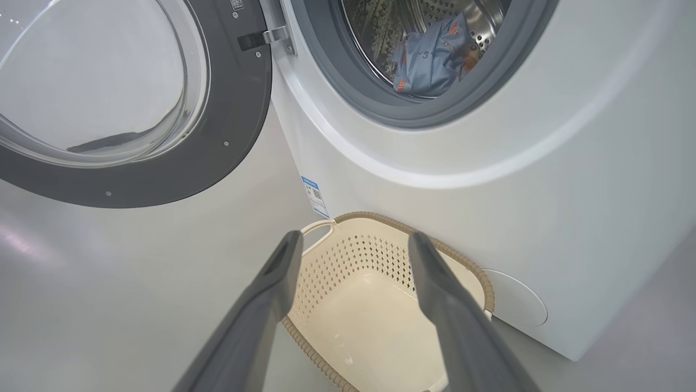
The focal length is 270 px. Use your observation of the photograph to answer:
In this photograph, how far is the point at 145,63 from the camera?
332 millimetres

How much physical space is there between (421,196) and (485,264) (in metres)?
0.116

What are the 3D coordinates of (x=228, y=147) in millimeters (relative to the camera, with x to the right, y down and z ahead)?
(-193, -82, 444)

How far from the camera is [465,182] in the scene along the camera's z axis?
294 mm

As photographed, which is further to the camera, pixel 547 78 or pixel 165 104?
pixel 165 104

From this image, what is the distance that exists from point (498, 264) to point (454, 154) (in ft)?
0.471

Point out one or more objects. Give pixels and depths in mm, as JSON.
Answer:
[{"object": "basket", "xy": [478, 277], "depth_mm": 321}, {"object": "door", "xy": [217, 136], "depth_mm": 428}, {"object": "light blue clothes", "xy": [429, 60], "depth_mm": 350}]

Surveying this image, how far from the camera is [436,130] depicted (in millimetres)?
303

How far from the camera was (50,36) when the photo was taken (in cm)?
27.6

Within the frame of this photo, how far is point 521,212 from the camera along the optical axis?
0.256m

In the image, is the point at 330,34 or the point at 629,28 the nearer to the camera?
the point at 629,28

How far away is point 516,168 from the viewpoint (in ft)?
0.787

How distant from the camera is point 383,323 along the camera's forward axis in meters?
0.439

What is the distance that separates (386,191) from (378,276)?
0.183m

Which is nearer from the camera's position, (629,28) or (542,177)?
(629,28)

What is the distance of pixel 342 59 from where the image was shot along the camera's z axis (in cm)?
38.9

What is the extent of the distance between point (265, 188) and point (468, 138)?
27.93 inches

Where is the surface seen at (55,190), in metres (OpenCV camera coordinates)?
(-0.424, -0.009, 0.374)
